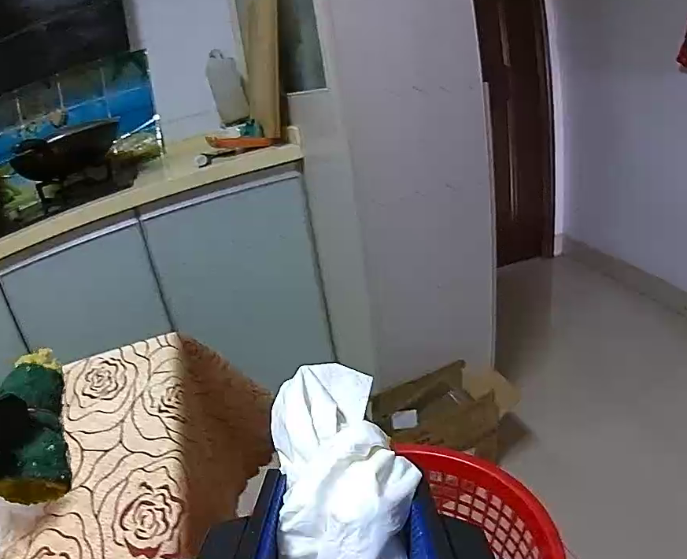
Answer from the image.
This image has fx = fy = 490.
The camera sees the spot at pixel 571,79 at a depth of 187.4 cm.
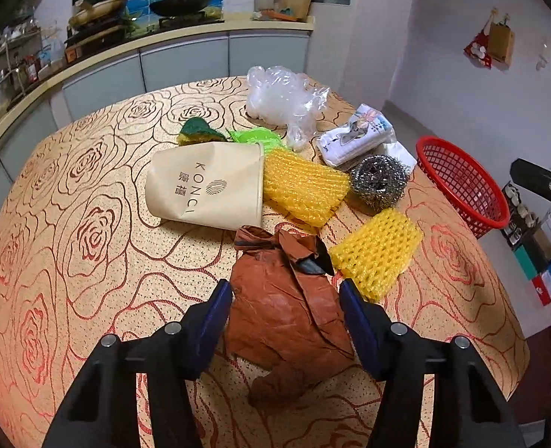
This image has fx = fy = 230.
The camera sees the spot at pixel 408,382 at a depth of 4.6 cm.
